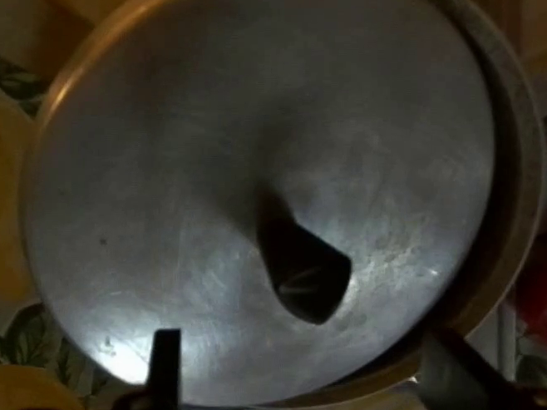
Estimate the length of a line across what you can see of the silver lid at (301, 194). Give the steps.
True span: about 16.1 cm
Edges: (21, 194), (534, 194)
Span in the image = 534 - 21 = 513 px
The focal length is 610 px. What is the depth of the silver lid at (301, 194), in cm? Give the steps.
Depth = focal length * true span / span in the image = 610 * 16.1 / 513 = 19.1 cm
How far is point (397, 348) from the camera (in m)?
0.23
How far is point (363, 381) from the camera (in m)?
0.24
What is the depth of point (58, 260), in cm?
18.3
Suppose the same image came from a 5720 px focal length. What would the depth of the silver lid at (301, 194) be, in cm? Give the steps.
Depth = focal length * true span / span in the image = 5720 * 16.1 / 513 = 179.5 cm
